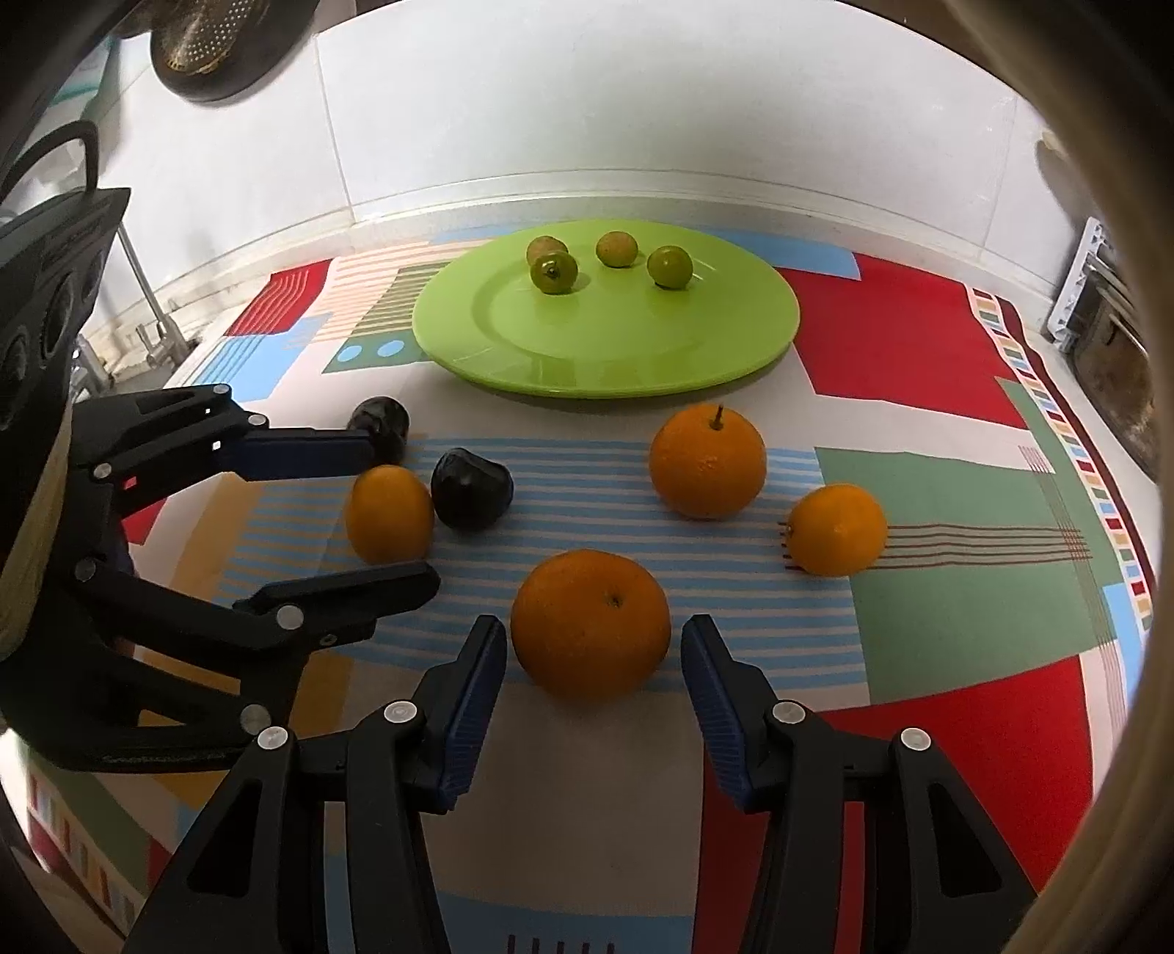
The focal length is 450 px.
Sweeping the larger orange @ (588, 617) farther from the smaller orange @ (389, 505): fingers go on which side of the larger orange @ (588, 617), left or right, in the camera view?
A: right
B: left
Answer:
B: left
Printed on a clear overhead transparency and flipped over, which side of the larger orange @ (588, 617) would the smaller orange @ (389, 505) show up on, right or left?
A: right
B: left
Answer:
A: right
